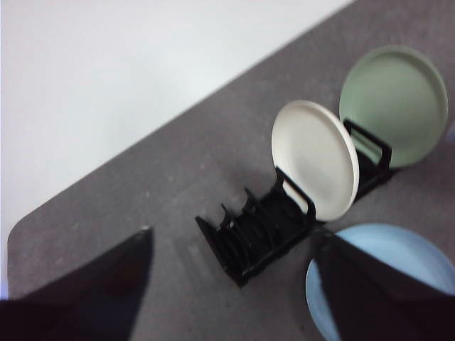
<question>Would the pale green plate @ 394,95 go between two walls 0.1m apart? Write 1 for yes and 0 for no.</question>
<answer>0</answer>
